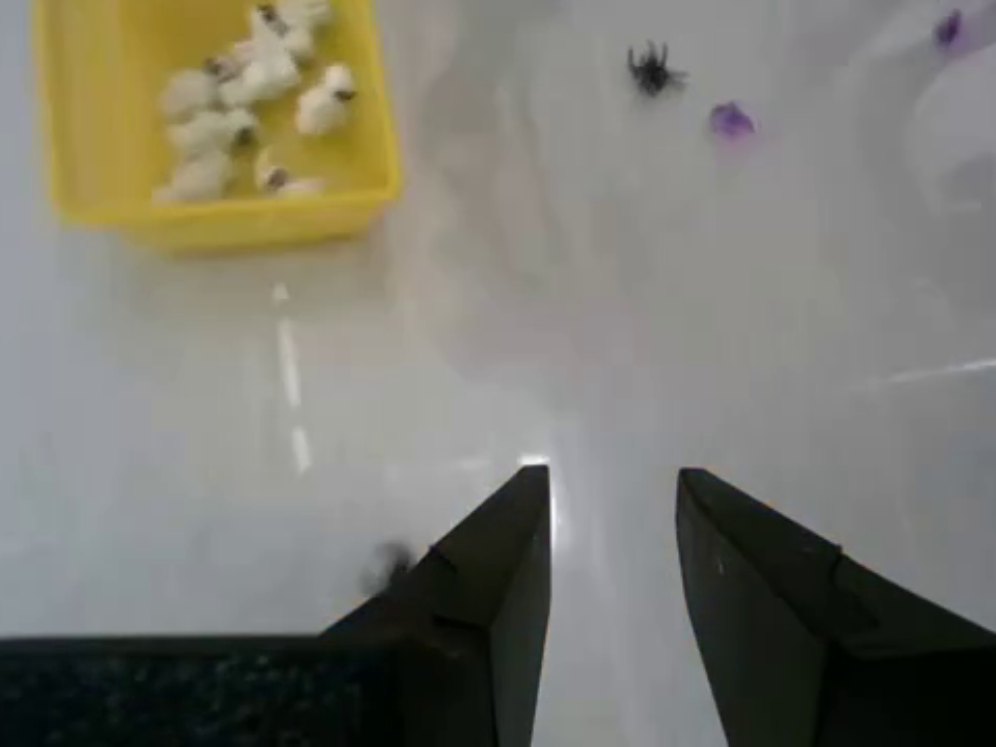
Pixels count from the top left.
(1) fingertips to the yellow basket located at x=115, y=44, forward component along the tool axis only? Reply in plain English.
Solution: Only counting the approach direction, the yellow basket is forward of the fingertip plane by 20.6 cm.
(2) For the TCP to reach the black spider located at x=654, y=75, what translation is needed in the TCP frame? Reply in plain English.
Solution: In the end effector's own frame, reaching the black spider located at x=654, y=75 takes a move of 4.2 cm right, 8.6 cm up and 29.5 cm forward.
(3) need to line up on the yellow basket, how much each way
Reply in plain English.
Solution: Aiming the tool tip at the yellow basket without moving forward requires 19.2 cm left and 9.2 cm up.
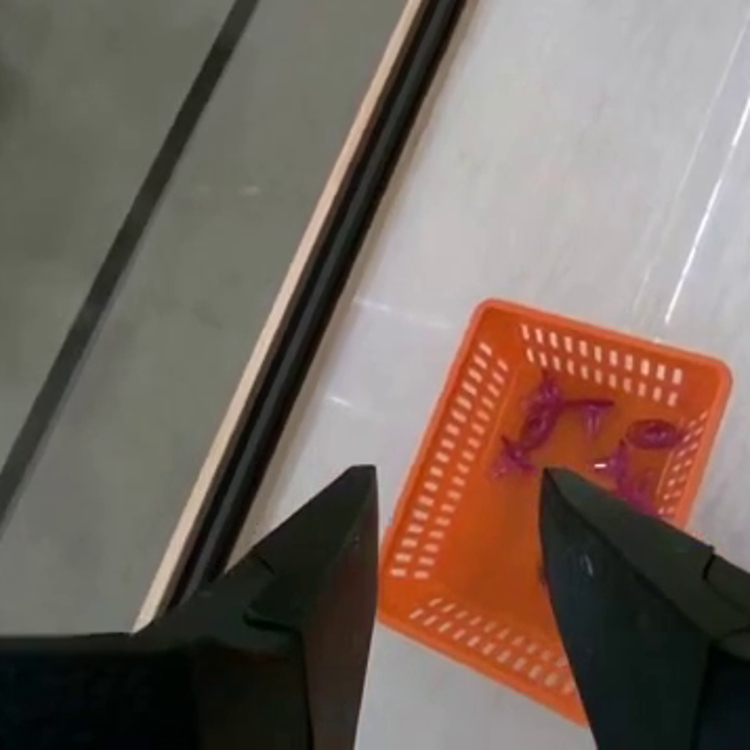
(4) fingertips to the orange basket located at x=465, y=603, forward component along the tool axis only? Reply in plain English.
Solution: Only counting the approach direction, the orange basket is forward of the fingertip plane by 18.1 cm.
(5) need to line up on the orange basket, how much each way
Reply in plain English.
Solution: Aiming the tool tip at the orange basket without moving forward requires 2.2 cm right and 16.3 cm down.
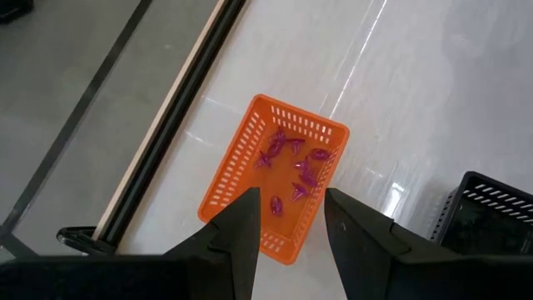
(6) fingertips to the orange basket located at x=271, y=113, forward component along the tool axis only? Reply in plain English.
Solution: Only counting the approach direction, the orange basket is forward of the fingertip plane by 22.6 cm.
